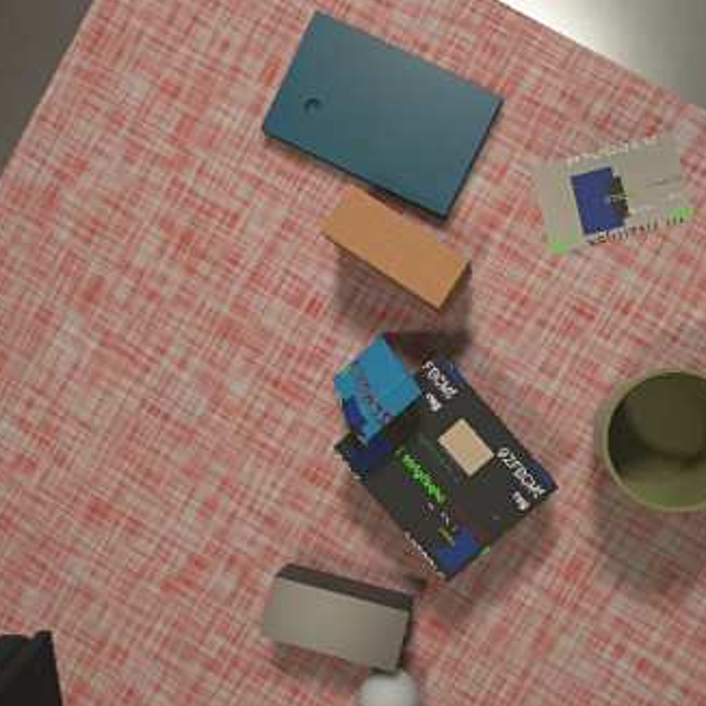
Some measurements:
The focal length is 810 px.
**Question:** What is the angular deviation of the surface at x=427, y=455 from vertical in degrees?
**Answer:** 90

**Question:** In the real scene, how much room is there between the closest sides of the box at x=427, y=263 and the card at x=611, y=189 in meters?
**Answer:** 0.048

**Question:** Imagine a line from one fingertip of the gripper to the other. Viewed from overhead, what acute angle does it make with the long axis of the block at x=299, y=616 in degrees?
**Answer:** 15

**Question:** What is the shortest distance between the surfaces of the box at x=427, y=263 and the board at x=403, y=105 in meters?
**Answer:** 0.012

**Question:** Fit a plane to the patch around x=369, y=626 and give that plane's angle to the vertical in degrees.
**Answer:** 90

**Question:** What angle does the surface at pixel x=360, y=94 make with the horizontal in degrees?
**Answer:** 0

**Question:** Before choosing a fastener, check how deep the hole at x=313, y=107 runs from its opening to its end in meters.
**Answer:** 0.003

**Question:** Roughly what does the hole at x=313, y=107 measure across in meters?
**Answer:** 0.010

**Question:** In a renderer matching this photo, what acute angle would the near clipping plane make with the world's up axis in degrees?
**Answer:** 80

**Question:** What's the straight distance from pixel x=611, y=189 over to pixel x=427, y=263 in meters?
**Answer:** 0.129

